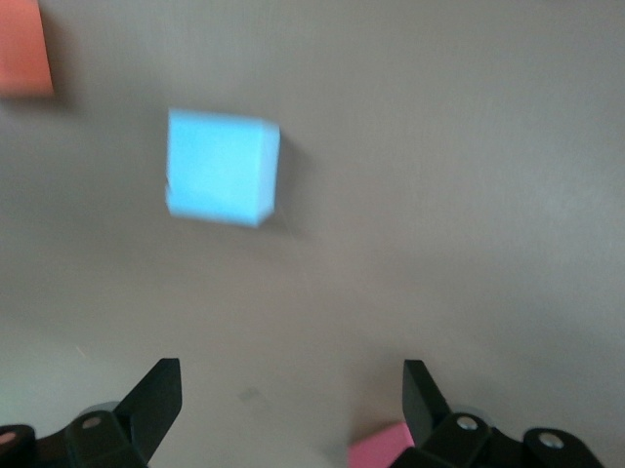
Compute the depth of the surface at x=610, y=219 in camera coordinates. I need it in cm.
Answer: ~27.7 centimeters
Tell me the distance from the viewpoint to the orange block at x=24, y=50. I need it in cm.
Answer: ~27.0 centimeters
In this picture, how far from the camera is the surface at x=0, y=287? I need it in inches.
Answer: ~13.4 inches
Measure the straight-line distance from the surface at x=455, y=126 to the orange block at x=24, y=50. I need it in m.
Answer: ~0.315 meters
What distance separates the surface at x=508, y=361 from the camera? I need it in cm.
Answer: ~31.0 centimeters
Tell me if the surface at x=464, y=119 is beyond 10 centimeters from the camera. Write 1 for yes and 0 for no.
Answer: 1
